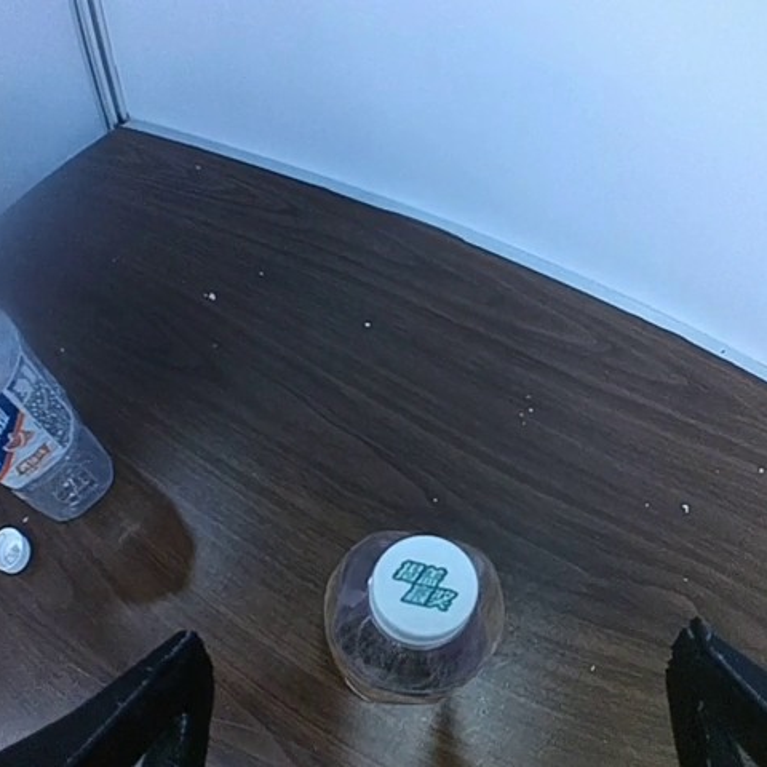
What forward advance puts the fingertips level with the white cap at (422, 587) in mm? Leave out the unit.
42
How far laterally do the gripper fingers have to travel to be aligned with the white cap at (422, 587) in mm?
left 5
